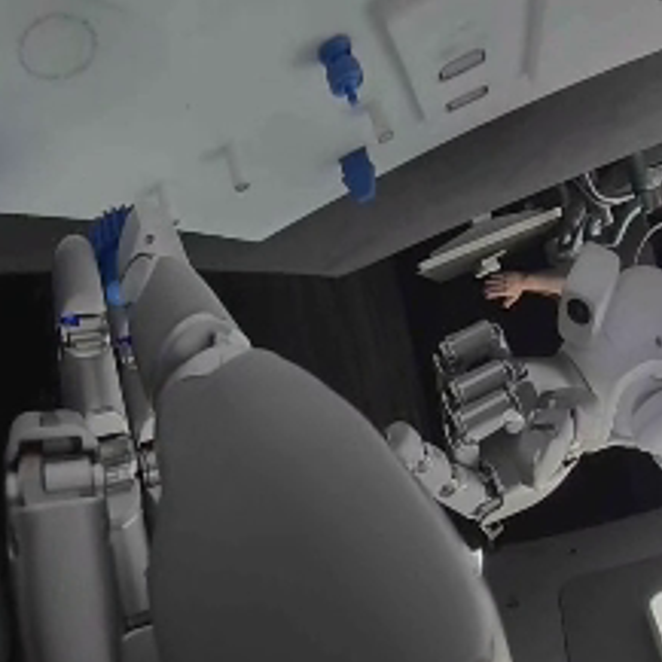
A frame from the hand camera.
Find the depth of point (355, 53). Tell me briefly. The depth is 15.7 cm.
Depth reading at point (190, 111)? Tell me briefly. It's 14.8 cm away.
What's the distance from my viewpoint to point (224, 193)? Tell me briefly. Depth: 23.7 cm.
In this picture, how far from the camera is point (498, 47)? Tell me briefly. 17.4 cm, roughly.
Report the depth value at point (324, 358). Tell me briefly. 132.0 cm, roughly.
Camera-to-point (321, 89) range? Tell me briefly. Close to 17.4 cm.
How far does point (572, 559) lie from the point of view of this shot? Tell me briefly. About 269.2 cm.
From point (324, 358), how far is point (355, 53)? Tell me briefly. My estimate is 117.5 cm.
